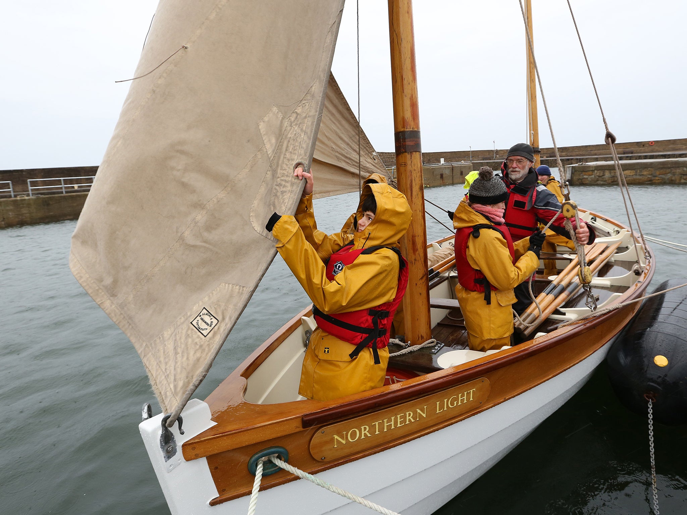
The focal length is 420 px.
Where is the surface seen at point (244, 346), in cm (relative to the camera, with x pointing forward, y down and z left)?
(652, 139, 154)

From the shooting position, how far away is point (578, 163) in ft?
107

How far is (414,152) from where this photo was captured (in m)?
3.00

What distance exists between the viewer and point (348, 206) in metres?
25.4

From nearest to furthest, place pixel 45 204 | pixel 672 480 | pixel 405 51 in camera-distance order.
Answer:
1. pixel 405 51
2. pixel 672 480
3. pixel 45 204

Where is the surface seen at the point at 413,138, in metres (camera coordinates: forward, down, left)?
(2.99, -0.84, -0.50)

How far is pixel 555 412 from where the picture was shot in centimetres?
438

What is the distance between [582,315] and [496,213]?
180 centimetres

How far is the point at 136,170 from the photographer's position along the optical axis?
1.94 metres

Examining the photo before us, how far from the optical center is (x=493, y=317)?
3086mm

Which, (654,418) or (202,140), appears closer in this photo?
(202,140)

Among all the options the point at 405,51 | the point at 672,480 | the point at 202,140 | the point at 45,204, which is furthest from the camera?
the point at 45,204

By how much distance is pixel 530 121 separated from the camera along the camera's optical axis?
9.80 m

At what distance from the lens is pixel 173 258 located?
6.52 ft

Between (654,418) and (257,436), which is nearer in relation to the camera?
(257,436)

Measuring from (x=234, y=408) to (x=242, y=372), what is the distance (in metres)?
0.51

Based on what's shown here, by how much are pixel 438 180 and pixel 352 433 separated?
33.9m

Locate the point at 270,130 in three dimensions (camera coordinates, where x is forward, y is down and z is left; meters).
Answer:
(2.16, -0.65, 0.37)

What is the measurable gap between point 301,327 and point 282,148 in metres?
1.81

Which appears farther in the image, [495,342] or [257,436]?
[495,342]

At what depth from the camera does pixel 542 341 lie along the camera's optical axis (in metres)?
3.05

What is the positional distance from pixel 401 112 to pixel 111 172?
1916mm

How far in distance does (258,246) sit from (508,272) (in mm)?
1667
